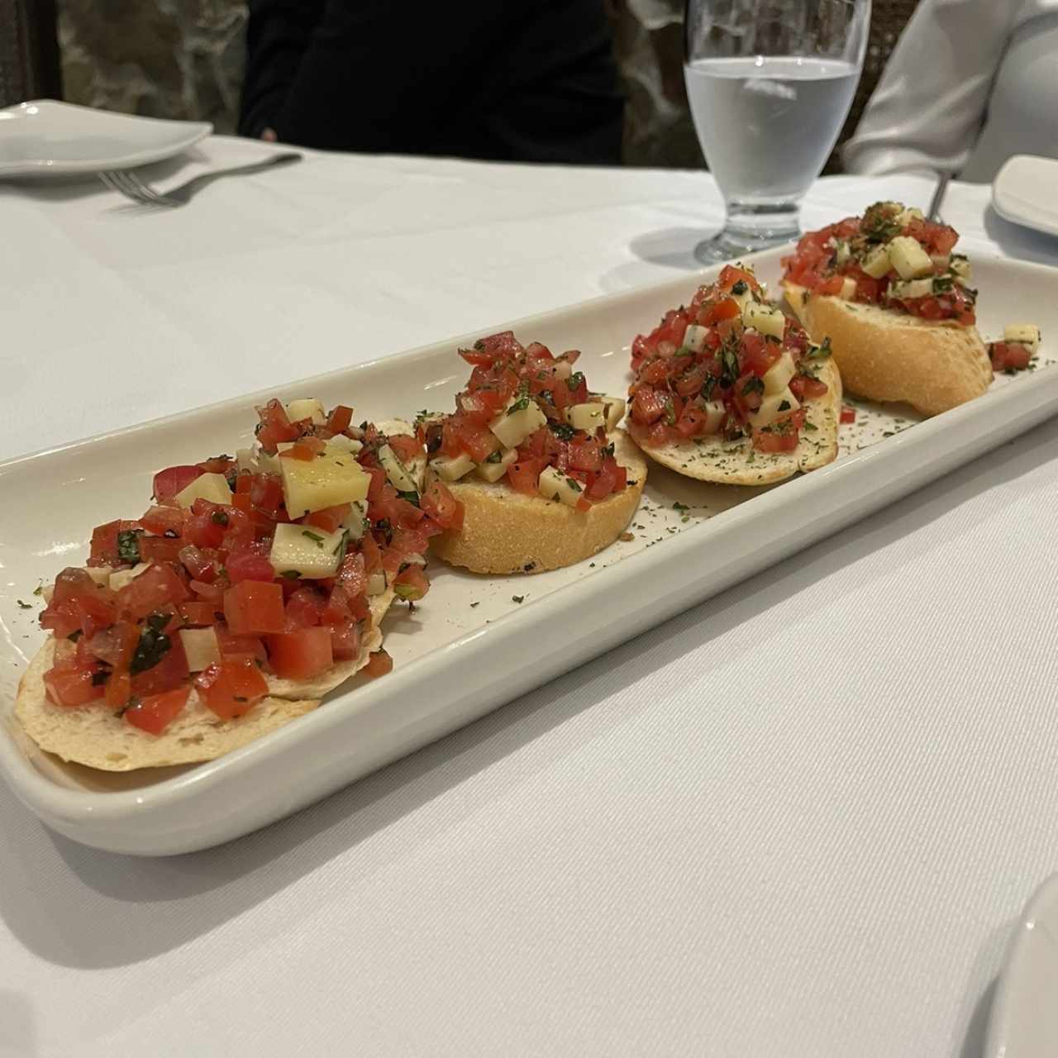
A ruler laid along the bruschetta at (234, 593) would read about 112 millimeters.
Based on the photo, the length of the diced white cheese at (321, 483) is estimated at 21 millimeters.
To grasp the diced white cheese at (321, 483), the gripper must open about 12 millimeters.
